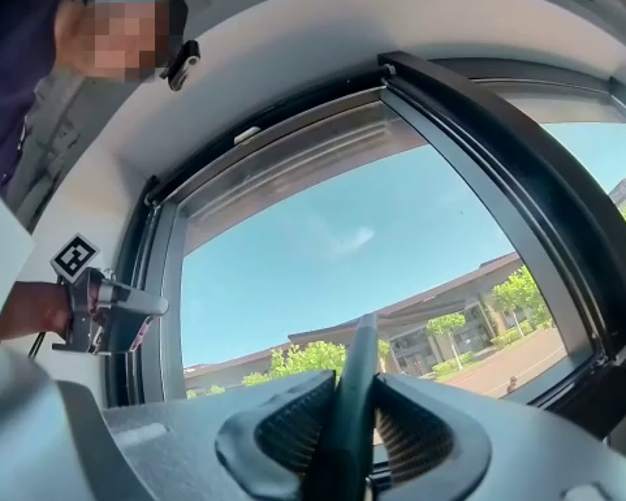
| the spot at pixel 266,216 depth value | 19.7 inches |
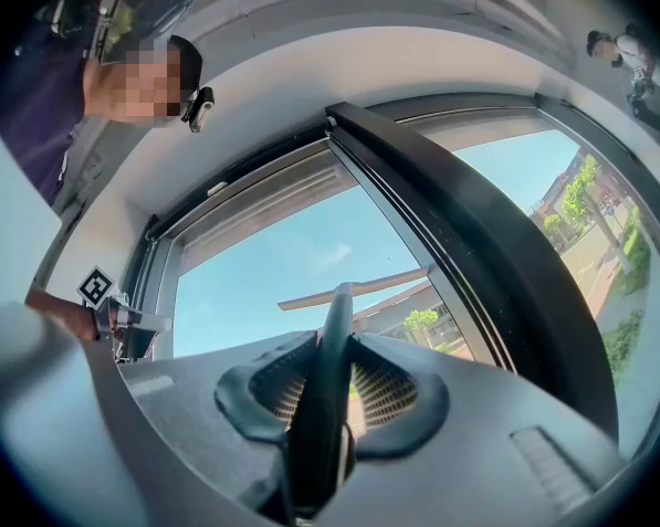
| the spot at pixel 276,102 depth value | 15.2 inches |
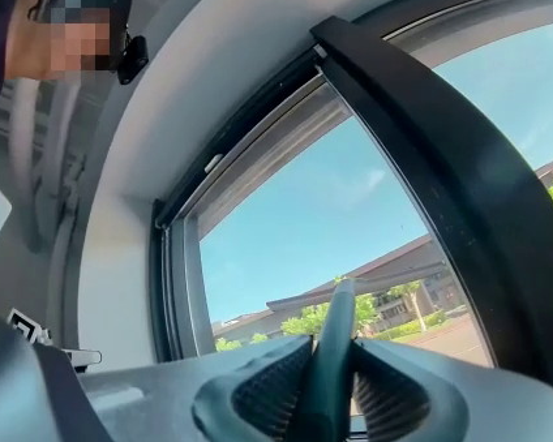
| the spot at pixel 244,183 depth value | 21.6 inches |
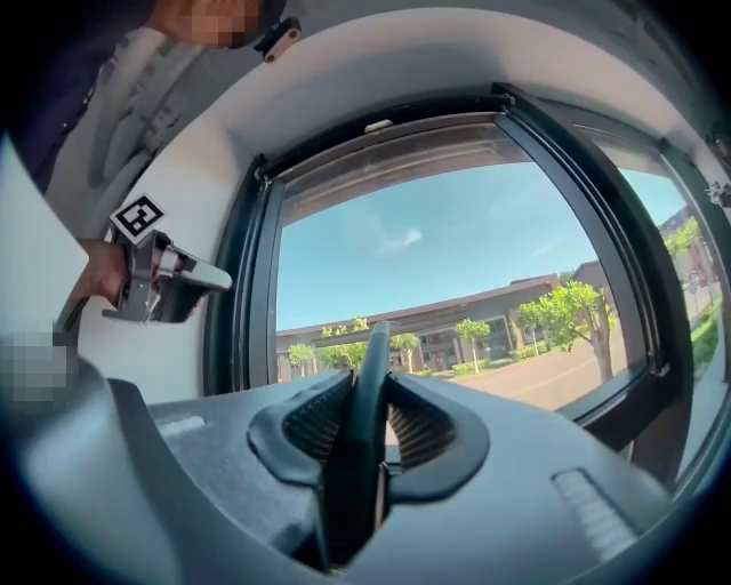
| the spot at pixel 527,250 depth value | 11.5 inches |
